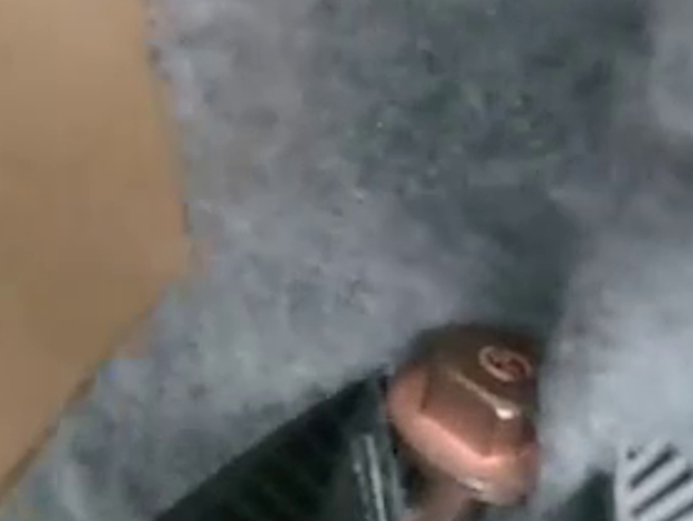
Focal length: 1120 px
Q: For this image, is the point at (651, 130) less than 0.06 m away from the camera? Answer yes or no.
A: No.
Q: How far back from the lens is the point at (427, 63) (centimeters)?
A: 12.6 cm.
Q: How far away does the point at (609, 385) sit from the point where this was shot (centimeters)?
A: 12.7 cm.
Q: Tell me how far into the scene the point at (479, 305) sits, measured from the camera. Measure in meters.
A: 0.135 m.
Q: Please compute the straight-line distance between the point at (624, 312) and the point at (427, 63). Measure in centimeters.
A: 3.7 cm.
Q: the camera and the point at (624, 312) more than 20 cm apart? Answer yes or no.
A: No.
